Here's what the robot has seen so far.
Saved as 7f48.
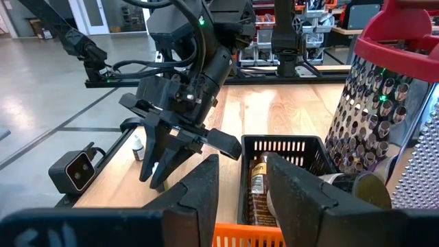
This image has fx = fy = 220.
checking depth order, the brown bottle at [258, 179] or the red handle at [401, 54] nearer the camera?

red handle

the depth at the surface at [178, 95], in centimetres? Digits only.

23.8

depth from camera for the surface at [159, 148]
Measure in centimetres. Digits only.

28.7

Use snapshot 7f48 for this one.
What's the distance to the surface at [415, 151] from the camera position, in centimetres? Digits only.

17.6

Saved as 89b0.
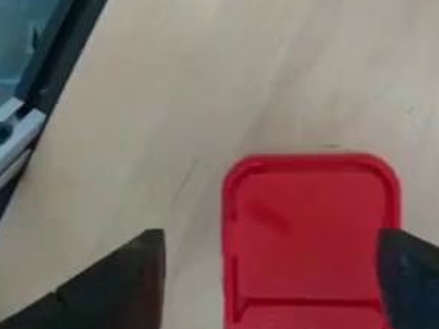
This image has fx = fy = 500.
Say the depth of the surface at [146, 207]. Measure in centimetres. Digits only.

22.1

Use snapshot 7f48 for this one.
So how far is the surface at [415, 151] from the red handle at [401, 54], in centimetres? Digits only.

7.9

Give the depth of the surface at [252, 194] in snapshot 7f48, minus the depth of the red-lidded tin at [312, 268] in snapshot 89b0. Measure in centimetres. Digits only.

14.1

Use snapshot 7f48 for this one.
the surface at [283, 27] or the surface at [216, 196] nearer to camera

surface at [216, 196]

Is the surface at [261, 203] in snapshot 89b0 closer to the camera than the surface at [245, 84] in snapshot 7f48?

yes

